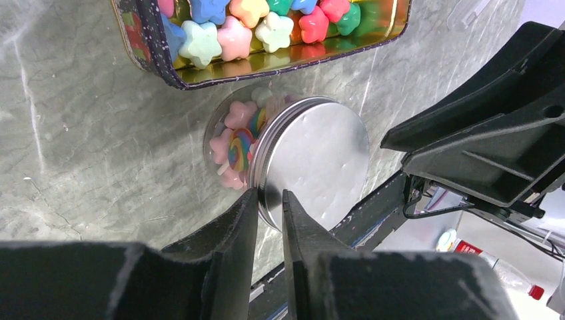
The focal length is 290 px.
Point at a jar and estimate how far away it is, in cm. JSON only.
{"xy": [287, 139], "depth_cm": 14.1}
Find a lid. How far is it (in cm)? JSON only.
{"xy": [310, 159], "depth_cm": 15.6}
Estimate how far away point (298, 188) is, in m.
0.157
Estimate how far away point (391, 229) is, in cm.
47.3
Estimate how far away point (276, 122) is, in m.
0.144
